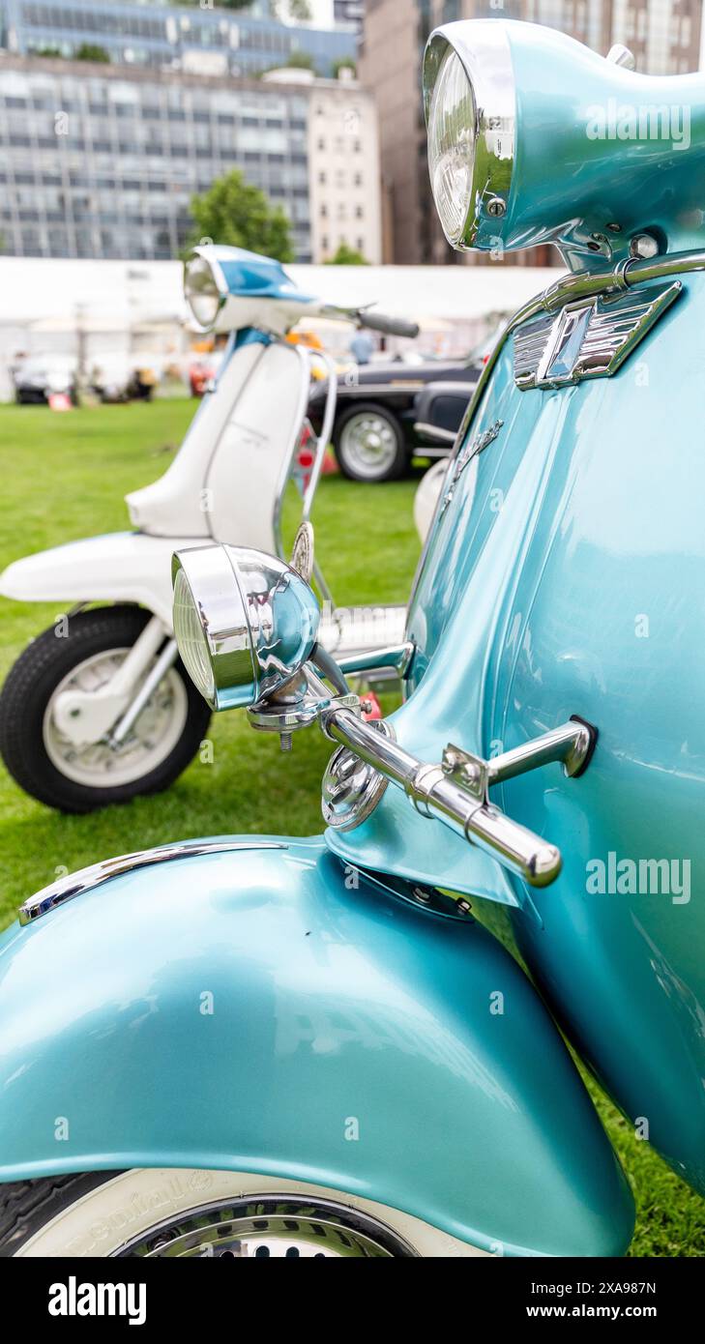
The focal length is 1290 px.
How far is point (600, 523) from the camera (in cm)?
81.3
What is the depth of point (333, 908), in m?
0.850
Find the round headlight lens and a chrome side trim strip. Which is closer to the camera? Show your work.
Round headlight lens: pixel (453, 145), depth ≈ 81.9 cm
Chrome side trim strip: pixel (130, 864), depth ≈ 90.3 cm
Compare the depths: 81.9 < 90.3
Closer to the camera: round headlight lens
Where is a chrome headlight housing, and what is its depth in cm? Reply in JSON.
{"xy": [470, 130], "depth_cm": 77.1}
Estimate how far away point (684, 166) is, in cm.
78.2
